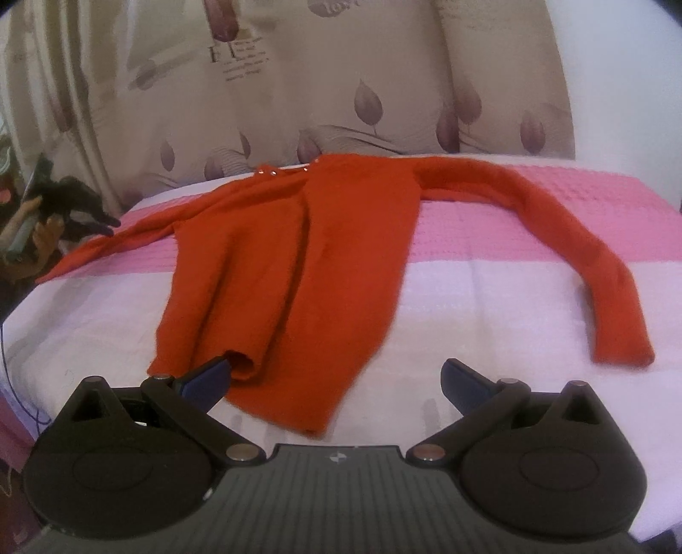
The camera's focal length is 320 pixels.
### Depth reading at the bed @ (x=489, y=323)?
~8.8 in

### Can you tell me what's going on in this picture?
An orange knitted garment is spread out on a white and pink cloth in front of a leaf-patterned curtain, with a black gripper in the foreground and a hand holding a dark device at the left.

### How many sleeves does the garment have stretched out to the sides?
Two sleeves

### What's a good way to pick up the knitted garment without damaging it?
Grip a thick fold of the fabric gently and lift slowly so the knit doesn't stretch or snag.

